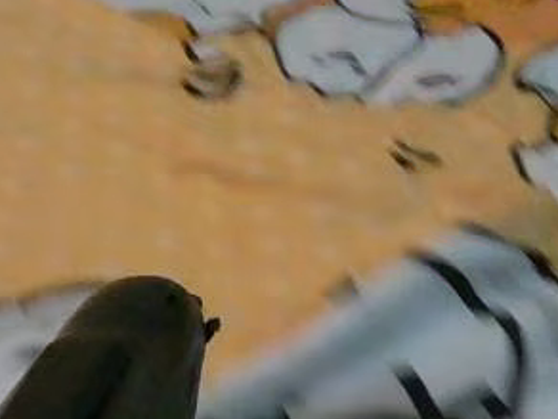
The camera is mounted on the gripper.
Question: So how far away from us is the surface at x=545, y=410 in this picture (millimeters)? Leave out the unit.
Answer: 233

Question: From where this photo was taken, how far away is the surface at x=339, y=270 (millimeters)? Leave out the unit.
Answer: 358

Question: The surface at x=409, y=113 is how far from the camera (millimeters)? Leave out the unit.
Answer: 502

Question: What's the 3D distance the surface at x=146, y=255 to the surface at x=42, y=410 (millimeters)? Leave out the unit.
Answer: 299

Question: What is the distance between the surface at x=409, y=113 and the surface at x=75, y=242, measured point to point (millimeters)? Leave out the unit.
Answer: 233

